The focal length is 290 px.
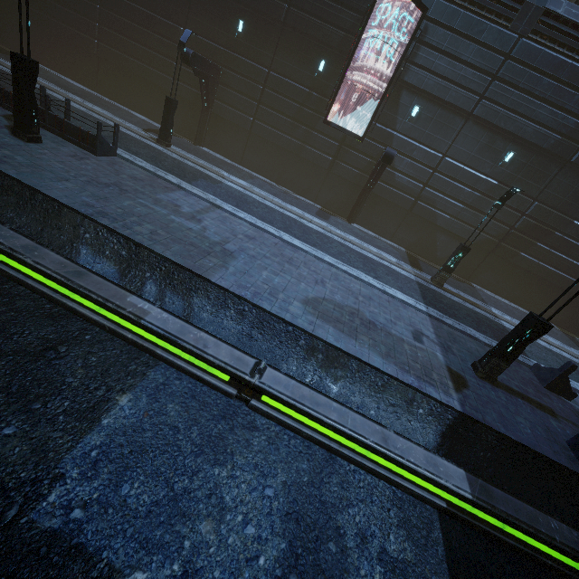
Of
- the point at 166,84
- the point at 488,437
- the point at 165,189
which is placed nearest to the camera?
the point at 488,437

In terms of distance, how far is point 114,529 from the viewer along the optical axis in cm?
395

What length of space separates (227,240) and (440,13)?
16.8 meters

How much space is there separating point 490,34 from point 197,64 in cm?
1554

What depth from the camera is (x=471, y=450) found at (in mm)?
7363

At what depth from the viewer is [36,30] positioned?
20.5 metres

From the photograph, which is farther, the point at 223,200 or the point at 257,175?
the point at 257,175

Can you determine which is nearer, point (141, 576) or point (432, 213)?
point (141, 576)

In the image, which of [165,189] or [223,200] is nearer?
[165,189]

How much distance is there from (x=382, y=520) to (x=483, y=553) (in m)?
2.30

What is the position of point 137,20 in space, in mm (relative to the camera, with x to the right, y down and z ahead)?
(-9766, -17243, 18547)

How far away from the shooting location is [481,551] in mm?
5797

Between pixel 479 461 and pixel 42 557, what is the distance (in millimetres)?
8700

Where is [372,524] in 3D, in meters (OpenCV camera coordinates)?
(1.54, 4.36, 5.37)

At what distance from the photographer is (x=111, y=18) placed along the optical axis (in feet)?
61.9

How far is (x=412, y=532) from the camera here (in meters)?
5.55

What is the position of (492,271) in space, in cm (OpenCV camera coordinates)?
(1377, -120, 1962)

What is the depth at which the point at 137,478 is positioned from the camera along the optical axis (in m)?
4.51

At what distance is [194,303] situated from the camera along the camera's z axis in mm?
7648

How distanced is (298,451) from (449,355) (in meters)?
6.50

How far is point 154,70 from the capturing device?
1953 cm

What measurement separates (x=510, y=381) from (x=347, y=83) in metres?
17.6

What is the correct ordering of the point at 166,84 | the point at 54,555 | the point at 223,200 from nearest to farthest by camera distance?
the point at 54,555 → the point at 223,200 → the point at 166,84
